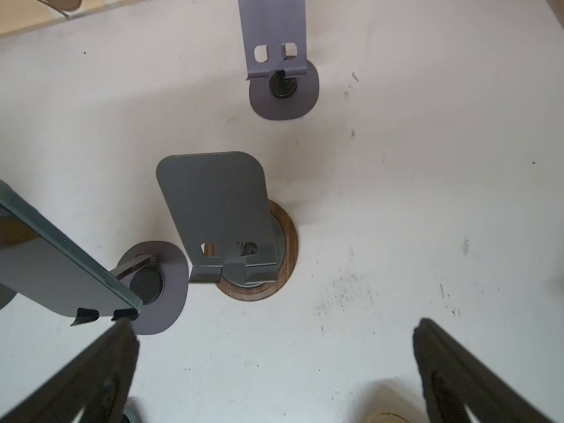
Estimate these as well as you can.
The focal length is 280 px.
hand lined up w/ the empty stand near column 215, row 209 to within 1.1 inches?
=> No.
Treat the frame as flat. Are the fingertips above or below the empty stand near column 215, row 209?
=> Below.
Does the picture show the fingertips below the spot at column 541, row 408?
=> No.
